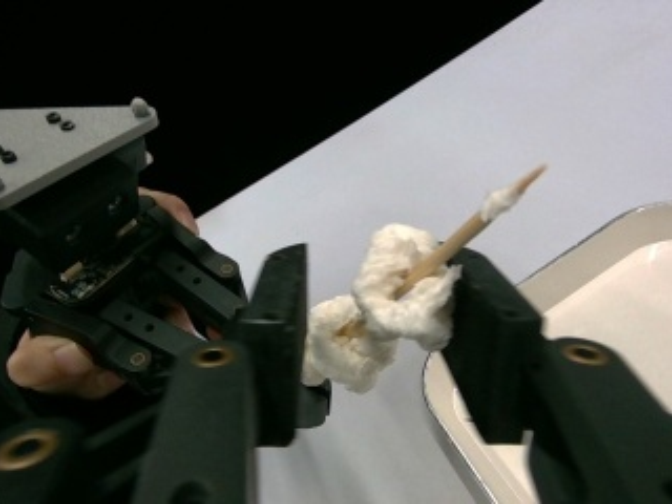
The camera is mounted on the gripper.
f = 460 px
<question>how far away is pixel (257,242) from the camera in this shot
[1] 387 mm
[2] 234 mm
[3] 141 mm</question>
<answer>1</answer>
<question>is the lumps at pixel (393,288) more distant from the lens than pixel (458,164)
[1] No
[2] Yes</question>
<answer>1</answer>
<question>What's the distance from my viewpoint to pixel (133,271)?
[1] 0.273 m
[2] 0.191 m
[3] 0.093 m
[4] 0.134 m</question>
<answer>2</answer>
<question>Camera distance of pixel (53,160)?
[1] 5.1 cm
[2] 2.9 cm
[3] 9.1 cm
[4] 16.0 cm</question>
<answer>4</answer>
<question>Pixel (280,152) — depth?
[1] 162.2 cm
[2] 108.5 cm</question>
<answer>2</answer>
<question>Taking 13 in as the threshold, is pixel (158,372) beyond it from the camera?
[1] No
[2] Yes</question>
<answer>1</answer>
